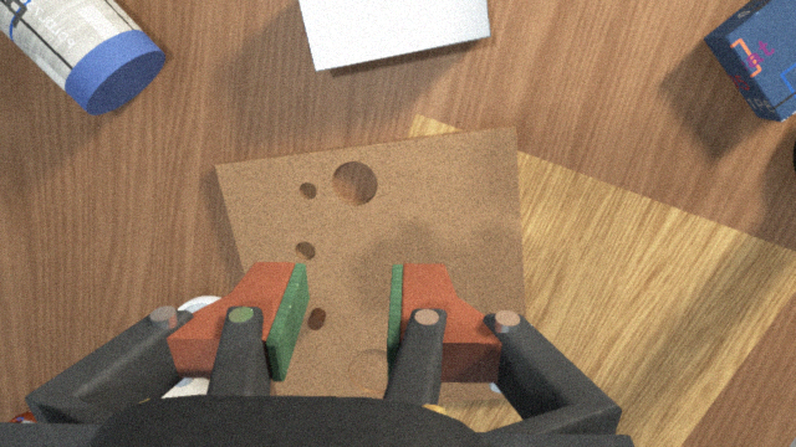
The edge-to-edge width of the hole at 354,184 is 0.03 m.
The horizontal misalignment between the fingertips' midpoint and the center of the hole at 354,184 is 0.04 m.
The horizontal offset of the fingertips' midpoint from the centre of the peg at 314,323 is 0.15 m.
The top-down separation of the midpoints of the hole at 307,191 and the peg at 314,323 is 0.09 m.
